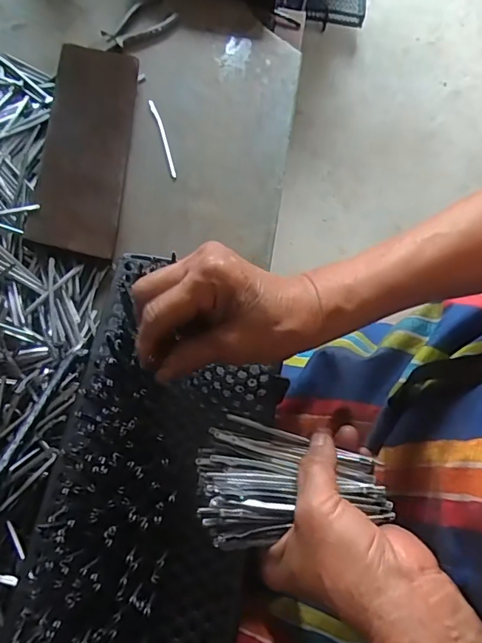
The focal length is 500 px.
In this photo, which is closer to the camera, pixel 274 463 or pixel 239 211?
pixel 274 463

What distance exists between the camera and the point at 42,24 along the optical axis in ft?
1.969

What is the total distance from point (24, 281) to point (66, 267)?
40 millimetres

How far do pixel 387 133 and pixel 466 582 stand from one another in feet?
3.748

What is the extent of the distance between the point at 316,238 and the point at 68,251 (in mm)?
725

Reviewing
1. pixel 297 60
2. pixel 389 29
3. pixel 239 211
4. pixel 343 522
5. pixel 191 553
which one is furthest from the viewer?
pixel 389 29

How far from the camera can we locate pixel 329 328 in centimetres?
31.1

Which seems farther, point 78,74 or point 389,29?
point 389,29

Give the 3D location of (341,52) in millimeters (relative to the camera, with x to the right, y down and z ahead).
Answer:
(260, -692, 1283)

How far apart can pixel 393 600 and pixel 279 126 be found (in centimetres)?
48.0

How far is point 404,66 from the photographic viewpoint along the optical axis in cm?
132.3

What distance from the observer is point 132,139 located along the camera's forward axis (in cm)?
54.6

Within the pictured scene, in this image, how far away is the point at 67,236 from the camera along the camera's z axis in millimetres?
479

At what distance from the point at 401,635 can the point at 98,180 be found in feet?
1.524

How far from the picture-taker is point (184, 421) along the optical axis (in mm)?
369

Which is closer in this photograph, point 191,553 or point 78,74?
point 191,553

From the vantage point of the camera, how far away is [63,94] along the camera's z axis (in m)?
0.535

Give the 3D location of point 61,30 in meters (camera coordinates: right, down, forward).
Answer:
(-0.216, -0.350, 0.599)

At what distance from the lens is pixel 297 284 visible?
1.050 feet

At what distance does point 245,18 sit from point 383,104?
742 millimetres

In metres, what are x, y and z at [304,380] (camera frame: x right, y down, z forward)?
(0.059, 0.055, 0.457)

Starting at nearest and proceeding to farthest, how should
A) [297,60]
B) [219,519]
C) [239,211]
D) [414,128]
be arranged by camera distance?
1. [219,519]
2. [239,211]
3. [297,60]
4. [414,128]

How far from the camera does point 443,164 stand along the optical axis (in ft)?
3.908
